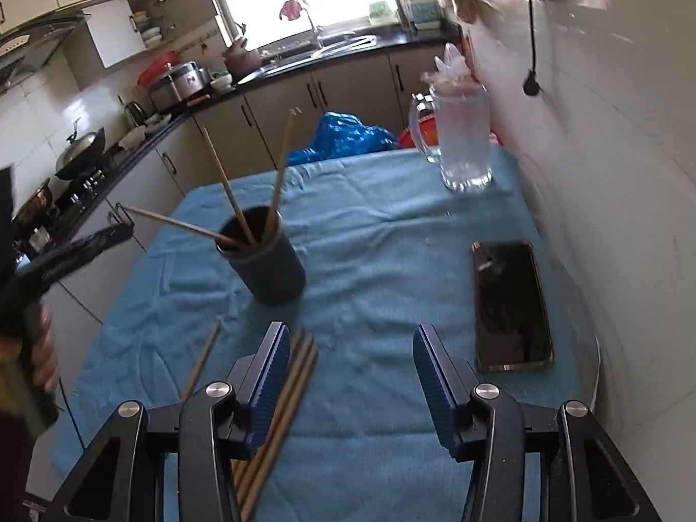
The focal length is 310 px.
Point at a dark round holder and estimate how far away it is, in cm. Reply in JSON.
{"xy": [269, 267], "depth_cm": 34.3}
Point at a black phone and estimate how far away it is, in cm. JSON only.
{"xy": [512, 332], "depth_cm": 27.1}
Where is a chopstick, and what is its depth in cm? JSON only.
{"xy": [224, 240], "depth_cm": 34.3}
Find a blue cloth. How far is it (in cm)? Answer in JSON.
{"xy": [362, 479], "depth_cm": 21.6}
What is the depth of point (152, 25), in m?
1.406
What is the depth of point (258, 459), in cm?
24.3
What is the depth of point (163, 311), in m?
0.429
